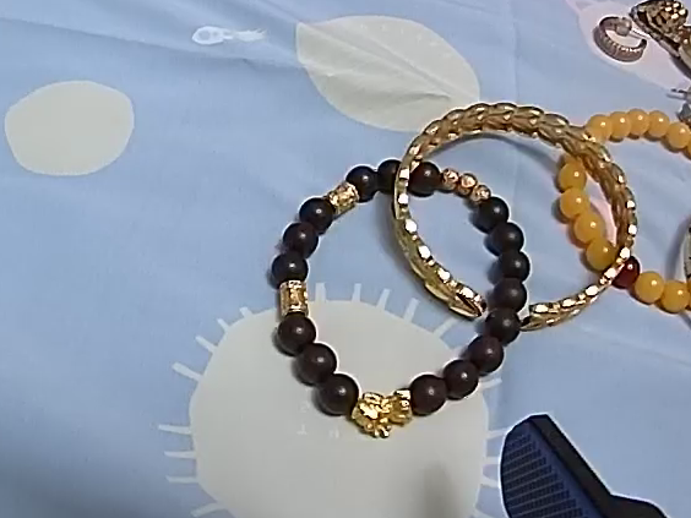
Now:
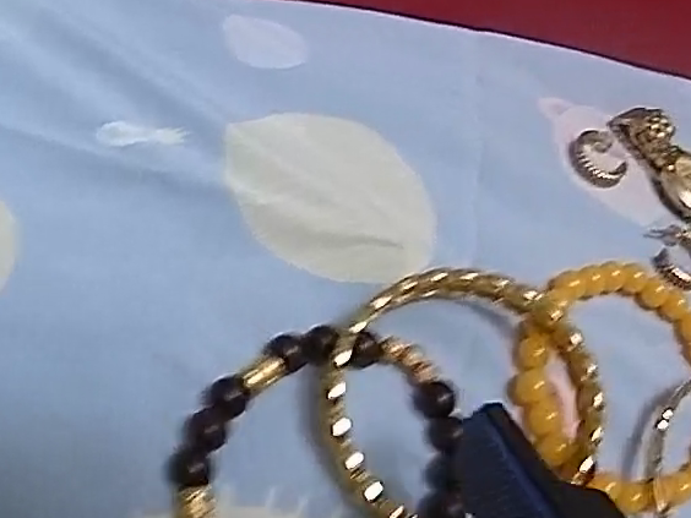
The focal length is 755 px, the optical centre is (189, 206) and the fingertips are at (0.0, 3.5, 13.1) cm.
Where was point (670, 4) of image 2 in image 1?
out of view
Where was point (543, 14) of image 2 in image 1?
out of view
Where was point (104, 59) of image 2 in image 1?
out of view
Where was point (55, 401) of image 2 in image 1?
[172, 228]
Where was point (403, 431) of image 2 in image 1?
[466, 237]
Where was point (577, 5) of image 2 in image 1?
out of view
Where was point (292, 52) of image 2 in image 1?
out of view
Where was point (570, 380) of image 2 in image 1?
[606, 196]
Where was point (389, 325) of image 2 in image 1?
[446, 159]
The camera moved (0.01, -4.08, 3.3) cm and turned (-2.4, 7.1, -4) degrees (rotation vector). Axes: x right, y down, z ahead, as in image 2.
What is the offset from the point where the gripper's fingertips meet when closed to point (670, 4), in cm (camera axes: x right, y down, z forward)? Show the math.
Same point in image 1: out of view, so can't triangulate
Estimated depth ≈ 19.4 cm
Right of the camera ≈ 15.0 cm
Down from the camera ≈ -6.3 cm
Offset = (right, down, depth) − fingertips = (15.0, -6.3, 19.4) − (0.0, 3.5, 13.1) = (15.0, -9.8, 6.3) cm
Between the fingers? no
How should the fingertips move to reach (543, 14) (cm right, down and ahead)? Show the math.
Same point in image 1: out of view, so can't triangulate
Estimated depth ≈ 20.7 cm
Right of the camera ≈ 10.8 cm
Down from the camera ≈ -5.9 cm
Offset = (right, down, depth) − fingertips = (10.8, -5.9, 20.7) − (0.0, 3.5, 13.1) = (10.8, -9.4, 7.6) cm
Between the fingers? no
